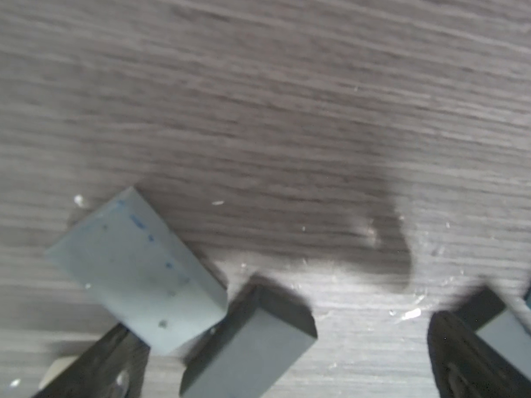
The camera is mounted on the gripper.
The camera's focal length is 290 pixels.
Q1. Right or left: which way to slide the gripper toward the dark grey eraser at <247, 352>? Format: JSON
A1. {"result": "left"}

